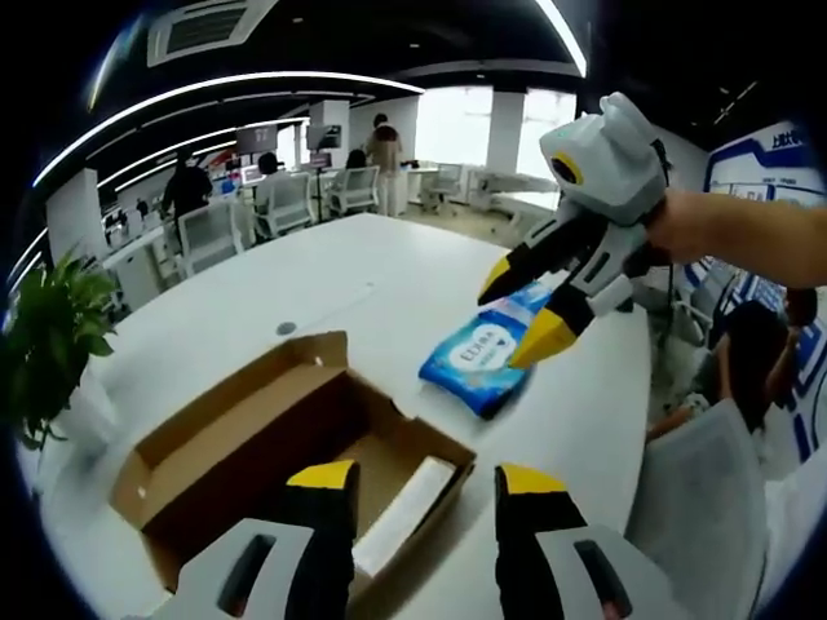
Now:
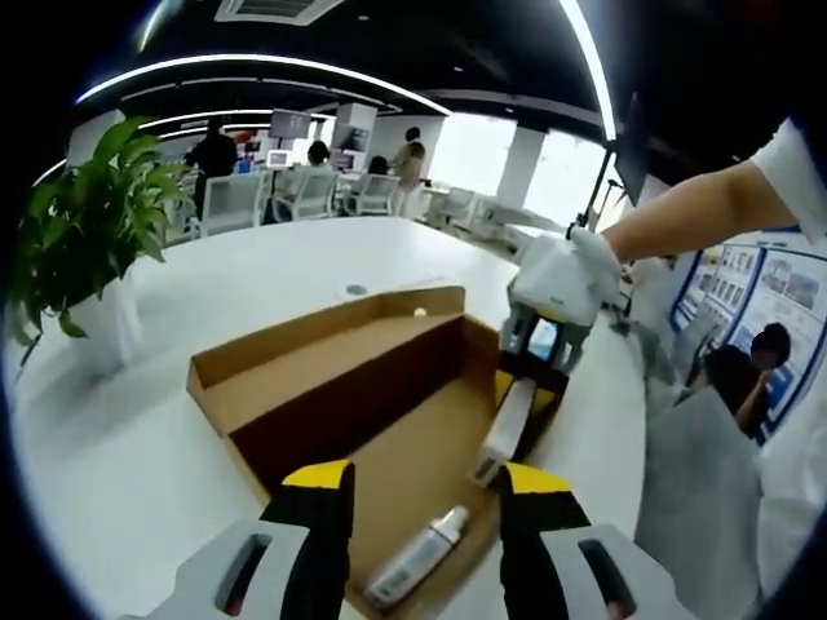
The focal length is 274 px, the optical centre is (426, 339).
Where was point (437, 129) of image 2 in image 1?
[414, 109]
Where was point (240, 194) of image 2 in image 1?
[217, 221]
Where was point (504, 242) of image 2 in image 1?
[503, 210]
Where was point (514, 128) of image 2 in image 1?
[492, 93]
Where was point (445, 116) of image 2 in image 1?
[419, 95]
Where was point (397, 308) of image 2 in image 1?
[303, 355]
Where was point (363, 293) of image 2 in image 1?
[289, 333]
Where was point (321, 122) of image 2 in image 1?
[298, 125]
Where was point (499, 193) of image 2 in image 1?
[489, 161]
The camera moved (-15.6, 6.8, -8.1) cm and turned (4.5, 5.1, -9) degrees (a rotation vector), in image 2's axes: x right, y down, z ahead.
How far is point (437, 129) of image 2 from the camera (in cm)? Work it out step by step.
In image 1: (414, 109)
Lens distortion: too large to triangulate
Estimated depth ≈ 441.6 cm
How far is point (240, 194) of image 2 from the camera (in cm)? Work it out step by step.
In image 1: (217, 221)
Lens distortion: too large to triangulate
Estimated depth ≈ 138.5 cm
